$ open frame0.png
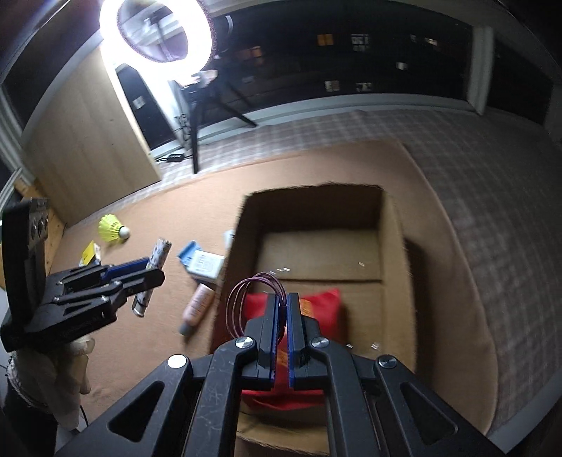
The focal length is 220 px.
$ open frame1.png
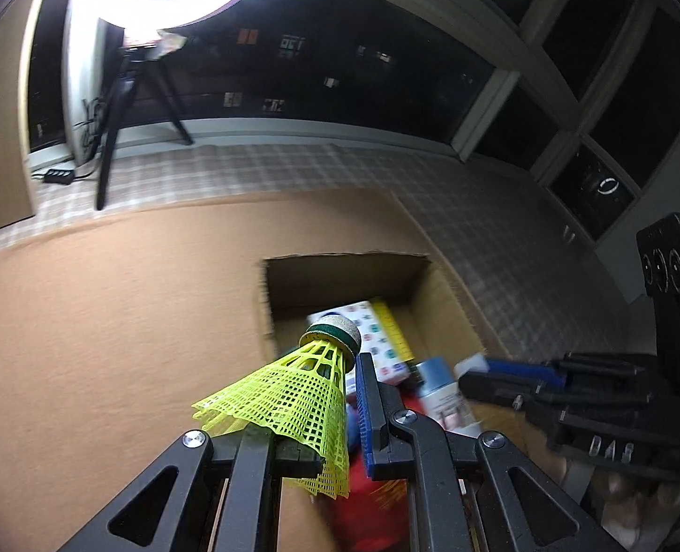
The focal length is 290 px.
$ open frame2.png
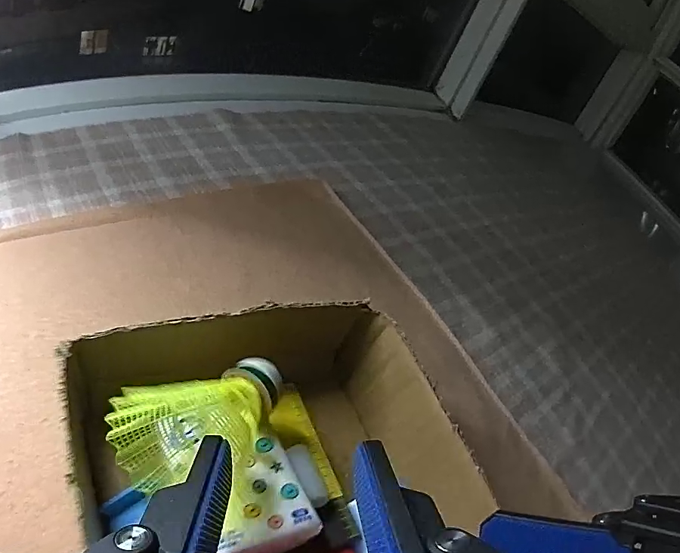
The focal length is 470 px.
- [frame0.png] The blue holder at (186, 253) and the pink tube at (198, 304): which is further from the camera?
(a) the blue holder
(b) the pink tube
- a
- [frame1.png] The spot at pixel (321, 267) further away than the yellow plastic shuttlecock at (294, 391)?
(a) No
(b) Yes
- b
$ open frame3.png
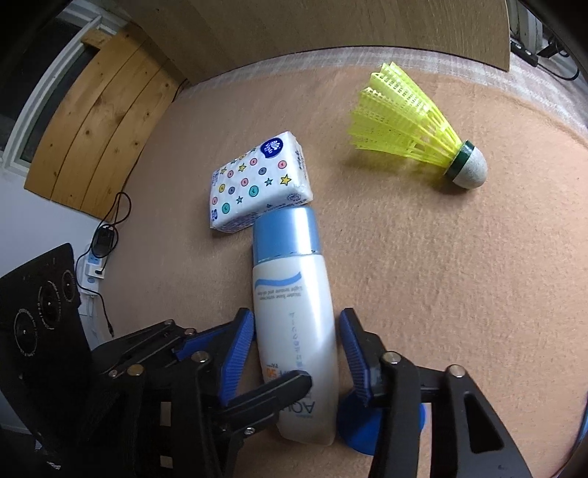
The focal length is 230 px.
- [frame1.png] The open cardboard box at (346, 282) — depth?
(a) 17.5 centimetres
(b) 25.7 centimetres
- b
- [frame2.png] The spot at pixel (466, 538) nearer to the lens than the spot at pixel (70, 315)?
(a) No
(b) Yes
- b
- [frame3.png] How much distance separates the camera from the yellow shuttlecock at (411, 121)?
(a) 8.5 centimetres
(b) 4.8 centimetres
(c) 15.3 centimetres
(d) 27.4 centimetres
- a
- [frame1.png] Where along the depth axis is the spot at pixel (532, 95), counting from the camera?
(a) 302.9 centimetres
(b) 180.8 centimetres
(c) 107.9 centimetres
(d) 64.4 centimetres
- d
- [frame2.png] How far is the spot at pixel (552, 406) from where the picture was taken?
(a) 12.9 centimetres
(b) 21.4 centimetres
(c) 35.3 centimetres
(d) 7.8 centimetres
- c
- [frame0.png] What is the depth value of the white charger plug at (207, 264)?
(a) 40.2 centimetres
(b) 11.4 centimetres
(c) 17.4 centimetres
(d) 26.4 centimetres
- d
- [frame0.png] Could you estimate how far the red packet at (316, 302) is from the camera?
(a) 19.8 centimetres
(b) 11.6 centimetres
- a
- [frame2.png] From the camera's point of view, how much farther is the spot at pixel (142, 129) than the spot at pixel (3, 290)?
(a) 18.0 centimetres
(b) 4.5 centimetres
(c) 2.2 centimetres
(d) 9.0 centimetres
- a
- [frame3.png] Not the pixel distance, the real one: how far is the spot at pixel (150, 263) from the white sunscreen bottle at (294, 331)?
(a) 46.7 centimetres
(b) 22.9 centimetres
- b
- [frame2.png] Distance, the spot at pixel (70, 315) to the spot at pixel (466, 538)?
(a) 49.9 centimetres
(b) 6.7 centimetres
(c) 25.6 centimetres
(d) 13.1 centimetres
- c
